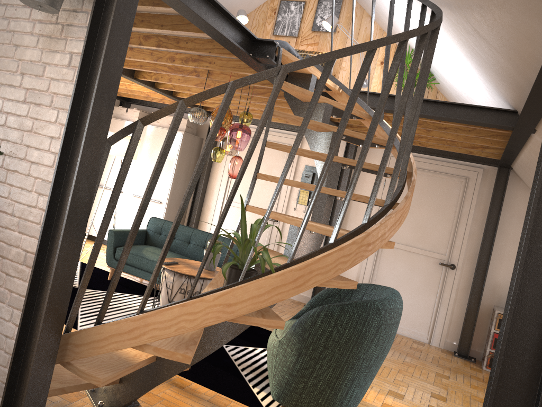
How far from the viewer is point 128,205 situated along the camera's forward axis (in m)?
7.25

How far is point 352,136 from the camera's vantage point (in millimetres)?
3445

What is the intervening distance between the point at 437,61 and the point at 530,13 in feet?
8.93

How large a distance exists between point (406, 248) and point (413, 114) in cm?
371

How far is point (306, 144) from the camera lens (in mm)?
6829

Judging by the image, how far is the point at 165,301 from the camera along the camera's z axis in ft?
13.3

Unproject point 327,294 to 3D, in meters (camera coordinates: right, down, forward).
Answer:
(0.47, 0.91, 3.84)

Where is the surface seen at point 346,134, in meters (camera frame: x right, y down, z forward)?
(0.55, -0.35, 3.42)

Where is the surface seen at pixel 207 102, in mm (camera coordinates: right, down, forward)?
(-874, -1118, 6483)

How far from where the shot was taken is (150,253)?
5325mm

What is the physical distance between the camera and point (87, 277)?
2.40 metres

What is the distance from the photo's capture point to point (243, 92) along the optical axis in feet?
16.2

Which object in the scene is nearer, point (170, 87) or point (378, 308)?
point (378, 308)

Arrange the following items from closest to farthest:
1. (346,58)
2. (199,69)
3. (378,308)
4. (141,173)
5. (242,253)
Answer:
(242,253) < (378,308) < (199,69) < (346,58) < (141,173)

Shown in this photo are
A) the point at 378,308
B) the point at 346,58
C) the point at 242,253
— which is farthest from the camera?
the point at 346,58

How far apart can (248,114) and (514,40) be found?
8.01 feet

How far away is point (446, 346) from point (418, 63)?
14.5ft

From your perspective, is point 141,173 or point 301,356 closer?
point 301,356

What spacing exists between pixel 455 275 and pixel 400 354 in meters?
1.32

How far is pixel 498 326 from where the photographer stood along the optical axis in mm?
5320

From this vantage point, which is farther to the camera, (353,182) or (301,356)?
(301,356)

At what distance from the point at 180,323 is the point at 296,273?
0.57m

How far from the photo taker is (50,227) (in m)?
2.18
